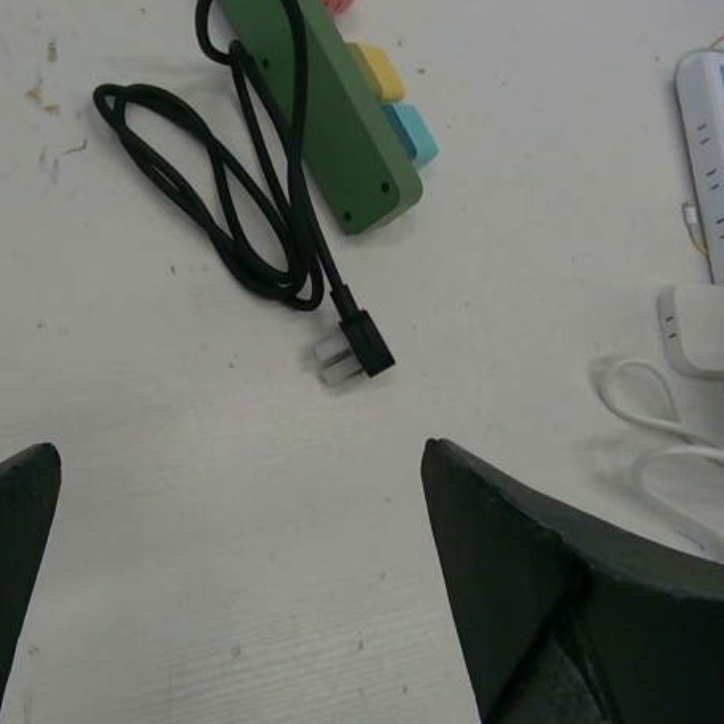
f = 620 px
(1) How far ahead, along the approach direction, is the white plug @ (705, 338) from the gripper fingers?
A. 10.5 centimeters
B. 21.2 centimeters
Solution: B.
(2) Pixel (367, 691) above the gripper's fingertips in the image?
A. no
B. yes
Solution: A.
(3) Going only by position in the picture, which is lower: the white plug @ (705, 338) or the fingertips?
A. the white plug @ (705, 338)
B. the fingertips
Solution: B.
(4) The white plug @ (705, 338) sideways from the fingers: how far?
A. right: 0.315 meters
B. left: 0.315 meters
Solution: A.
